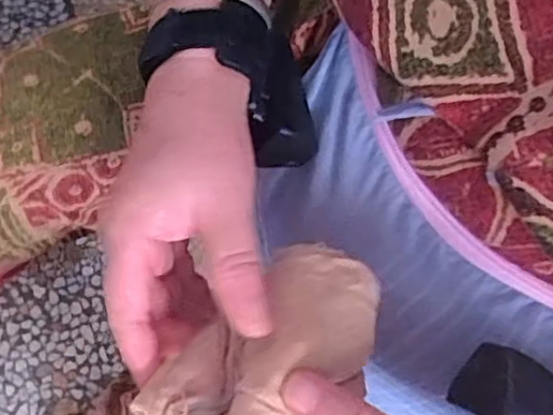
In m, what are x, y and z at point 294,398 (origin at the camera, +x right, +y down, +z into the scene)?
(0.004, 0.066, 0.240)

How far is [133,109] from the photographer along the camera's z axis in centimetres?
41.4

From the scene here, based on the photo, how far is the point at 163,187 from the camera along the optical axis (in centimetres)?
25.9

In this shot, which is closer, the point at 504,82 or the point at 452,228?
the point at 504,82

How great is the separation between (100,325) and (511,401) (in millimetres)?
632

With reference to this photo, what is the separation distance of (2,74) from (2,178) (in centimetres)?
7.0

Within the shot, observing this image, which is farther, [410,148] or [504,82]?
[410,148]

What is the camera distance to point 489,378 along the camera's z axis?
0.285 meters

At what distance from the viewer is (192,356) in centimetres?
26.5

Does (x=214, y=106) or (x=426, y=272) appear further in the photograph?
(x=426, y=272)

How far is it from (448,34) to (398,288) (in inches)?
4.75

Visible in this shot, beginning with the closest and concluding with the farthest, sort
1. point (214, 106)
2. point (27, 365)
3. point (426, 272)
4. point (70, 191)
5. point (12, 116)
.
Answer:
point (214, 106), point (426, 272), point (12, 116), point (70, 191), point (27, 365)

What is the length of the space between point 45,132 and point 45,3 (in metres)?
0.621

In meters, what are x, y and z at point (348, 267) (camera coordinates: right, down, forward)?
(0.028, 0.024, 0.282)

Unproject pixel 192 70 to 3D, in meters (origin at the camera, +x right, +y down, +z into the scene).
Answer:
(-0.036, -0.059, 0.277)

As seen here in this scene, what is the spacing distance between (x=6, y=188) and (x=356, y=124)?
0.686 ft

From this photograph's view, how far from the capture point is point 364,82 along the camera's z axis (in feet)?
1.164

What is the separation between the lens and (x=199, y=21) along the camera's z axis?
28.9 centimetres

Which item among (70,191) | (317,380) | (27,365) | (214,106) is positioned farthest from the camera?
(27,365)

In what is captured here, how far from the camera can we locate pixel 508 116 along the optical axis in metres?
0.290

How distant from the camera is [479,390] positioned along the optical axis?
285 mm

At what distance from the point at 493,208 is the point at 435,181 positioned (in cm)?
2.9

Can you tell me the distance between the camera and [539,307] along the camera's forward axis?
338 mm
